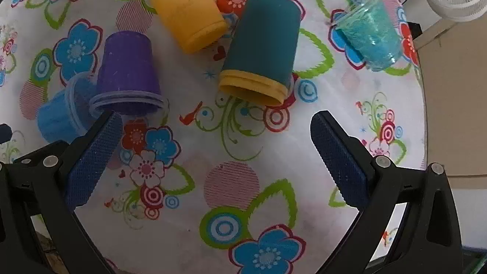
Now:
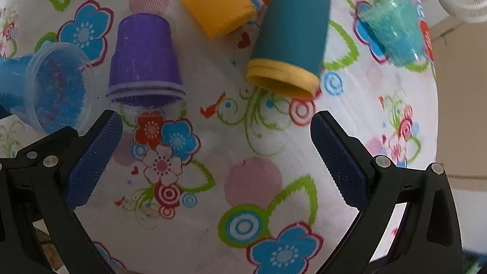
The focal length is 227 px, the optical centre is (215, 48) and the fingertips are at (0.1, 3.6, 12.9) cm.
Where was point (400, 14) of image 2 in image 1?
[372, 19]
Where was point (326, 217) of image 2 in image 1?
[306, 220]
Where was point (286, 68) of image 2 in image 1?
[254, 78]
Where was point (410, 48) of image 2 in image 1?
[387, 53]
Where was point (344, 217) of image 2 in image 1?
[327, 221]
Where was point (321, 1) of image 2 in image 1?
[289, 12]
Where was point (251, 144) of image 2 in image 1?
[227, 149]
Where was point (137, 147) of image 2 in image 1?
[124, 152]
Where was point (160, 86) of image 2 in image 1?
[140, 95]
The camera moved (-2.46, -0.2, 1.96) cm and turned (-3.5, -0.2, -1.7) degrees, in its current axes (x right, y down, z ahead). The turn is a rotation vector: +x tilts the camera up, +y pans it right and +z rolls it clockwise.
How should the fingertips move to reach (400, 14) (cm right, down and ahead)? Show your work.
In image 1: (372, 19)
Lens distortion: too large to triangulate
Depth ≈ 18.1 cm
Right of the camera ≈ 19.7 cm
Down from the camera ≈ -3.6 cm
From the fingertips = (right, down, depth) - fingertips = (19.7, -3.6, 18.1) - (0.1, 3.6, 12.9) = (19.6, -7.2, 5.2) cm
Would the fingertips close on that exact spot? no
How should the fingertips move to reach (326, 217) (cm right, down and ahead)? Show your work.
In image 1: (306, 220)
Lens distortion: too large to triangulate
Depth ≈ 17.4 cm
Right of the camera ≈ 12.0 cm
Down from the camera ≈ 18.5 cm
From the fingertips = (right, down, depth) - fingertips = (12.0, 18.5, 17.4) - (0.1, 3.6, 12.9) = (11.9, 14.9, 4.5) cm
Would the fingertips close on that exact spot? no
